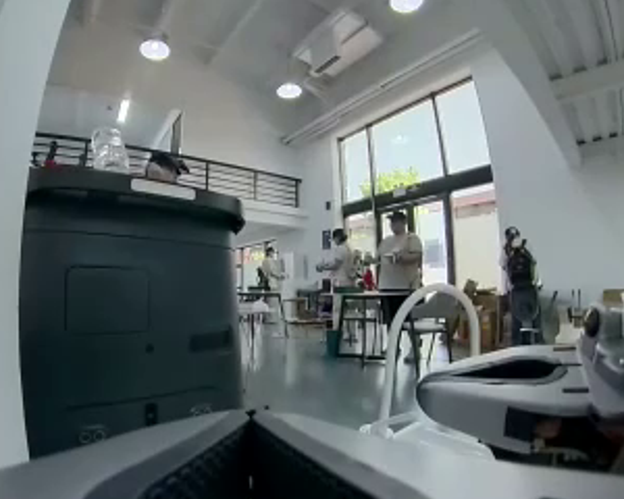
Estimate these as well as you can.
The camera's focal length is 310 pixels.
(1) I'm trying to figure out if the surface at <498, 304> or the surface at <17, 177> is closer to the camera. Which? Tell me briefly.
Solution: Going with the surface at <17, 177>.
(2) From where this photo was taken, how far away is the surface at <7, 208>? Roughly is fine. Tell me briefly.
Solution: Estimated at 0.2 m.
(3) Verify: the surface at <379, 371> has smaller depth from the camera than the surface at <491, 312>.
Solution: yes
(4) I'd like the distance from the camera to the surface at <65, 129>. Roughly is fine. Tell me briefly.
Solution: Depth: 4.1 m.
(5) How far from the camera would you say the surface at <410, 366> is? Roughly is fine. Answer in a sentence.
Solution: It's about 3.1 m away.
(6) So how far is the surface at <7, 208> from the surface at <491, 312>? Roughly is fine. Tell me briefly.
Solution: Best guess: 4.7 m.
